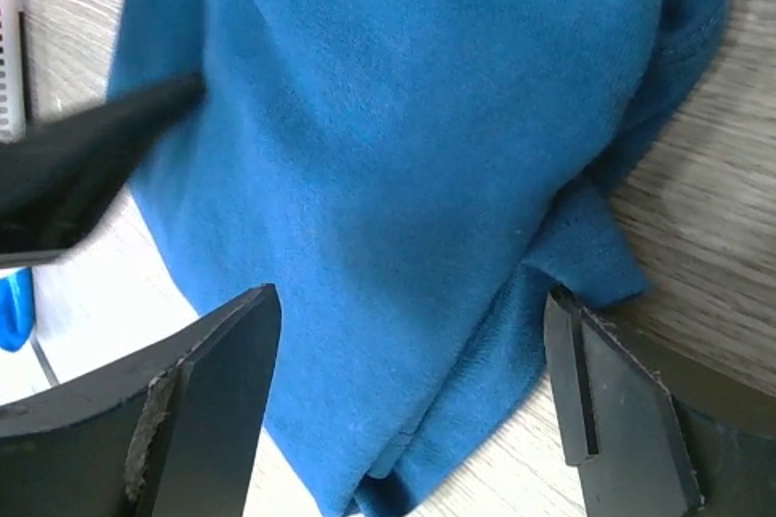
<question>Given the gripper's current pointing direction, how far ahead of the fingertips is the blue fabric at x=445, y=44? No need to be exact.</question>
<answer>0.03 meters.</answer>
